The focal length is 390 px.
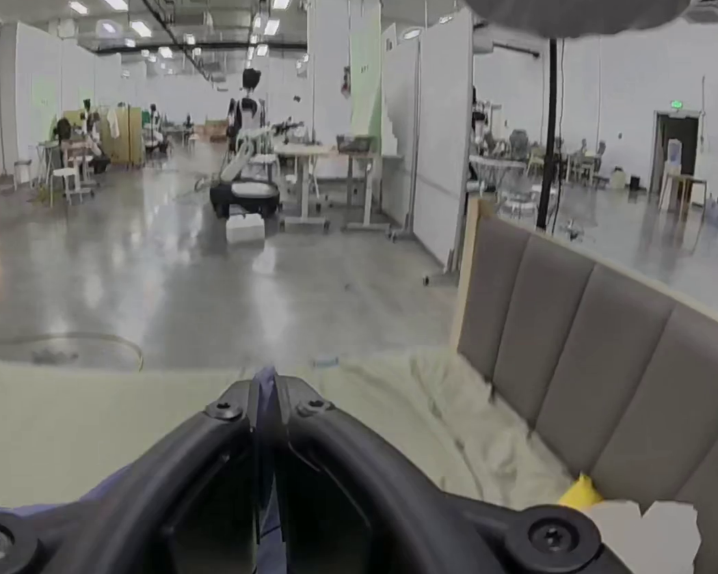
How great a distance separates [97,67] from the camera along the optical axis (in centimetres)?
465.1

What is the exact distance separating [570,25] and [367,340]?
156.2 centimetres

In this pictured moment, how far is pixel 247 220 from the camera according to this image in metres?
3.168

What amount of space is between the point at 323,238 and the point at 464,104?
5.400 feet

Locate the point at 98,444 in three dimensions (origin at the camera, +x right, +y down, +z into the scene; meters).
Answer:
(-0.438, 0.306, 0.556)

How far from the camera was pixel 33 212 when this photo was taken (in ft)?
11.072

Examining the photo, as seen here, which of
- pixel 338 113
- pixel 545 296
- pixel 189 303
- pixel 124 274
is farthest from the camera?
pixel 338 113

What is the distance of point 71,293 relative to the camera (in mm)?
1974

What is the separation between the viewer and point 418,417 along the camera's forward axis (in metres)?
0.736

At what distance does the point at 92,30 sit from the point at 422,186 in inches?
245.08

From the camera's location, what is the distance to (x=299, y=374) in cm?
85.7

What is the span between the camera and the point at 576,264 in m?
0.603

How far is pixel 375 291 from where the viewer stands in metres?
2.454

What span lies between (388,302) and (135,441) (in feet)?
5.984

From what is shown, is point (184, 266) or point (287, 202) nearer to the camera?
point (184, 266)

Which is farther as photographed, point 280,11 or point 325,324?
point 280,11

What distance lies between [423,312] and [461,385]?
4.570 feet

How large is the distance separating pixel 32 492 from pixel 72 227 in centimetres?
361.2

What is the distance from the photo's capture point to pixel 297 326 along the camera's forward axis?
2.000 metres

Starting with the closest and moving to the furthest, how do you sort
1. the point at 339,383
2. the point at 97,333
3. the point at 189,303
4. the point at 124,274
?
the point at 339,383
the point at 97,333
the point at 189,303
the point at 124,274

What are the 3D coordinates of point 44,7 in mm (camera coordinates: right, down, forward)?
(-5103, -4554, 3723)

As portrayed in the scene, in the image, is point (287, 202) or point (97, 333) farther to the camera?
point (287, 202)

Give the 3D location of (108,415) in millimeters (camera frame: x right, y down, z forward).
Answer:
(-462, 271, 625)
